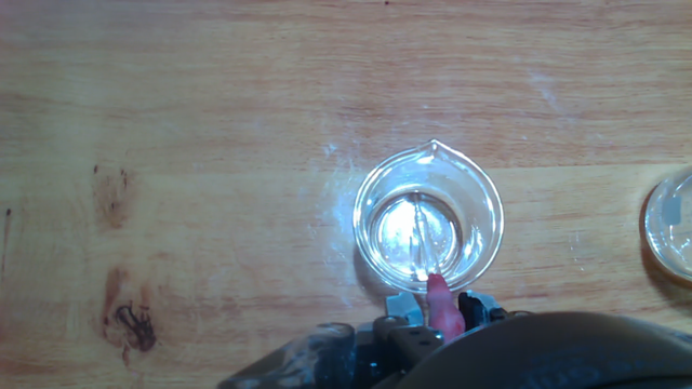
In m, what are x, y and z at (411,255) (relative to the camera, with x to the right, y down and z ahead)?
(0.038, 0.038, 0.318)

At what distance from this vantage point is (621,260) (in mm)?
311

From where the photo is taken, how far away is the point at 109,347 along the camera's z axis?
1.041 ft

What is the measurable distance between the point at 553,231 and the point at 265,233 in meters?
0.187

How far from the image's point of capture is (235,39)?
1.154 feet

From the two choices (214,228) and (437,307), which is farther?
(214,228)

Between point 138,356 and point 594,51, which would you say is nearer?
point 138,356

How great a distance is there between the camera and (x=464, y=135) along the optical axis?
331 millimetres

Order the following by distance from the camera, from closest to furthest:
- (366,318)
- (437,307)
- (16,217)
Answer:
(437,307) → (366,318) → (16,217)

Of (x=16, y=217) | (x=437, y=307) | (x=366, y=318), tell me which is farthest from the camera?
(x=16, y=217)

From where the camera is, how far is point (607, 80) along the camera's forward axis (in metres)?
0.332

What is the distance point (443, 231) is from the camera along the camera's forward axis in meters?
0.320

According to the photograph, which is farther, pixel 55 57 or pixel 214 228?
pixel 55 57

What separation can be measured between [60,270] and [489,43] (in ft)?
1.080

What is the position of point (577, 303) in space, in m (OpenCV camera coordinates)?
(0.141, 0.066, 0.308)

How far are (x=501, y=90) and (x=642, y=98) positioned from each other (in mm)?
93

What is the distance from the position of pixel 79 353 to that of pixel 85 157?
0.131m

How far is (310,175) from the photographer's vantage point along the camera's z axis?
0.331 m

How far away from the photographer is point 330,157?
1.091 feet

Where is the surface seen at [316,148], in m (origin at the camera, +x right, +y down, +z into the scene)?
(-0.025, -0.034, 0.334)

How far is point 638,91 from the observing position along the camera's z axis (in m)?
0.330

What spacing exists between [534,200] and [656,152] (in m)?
0.086

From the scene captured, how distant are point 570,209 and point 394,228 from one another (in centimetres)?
11.5
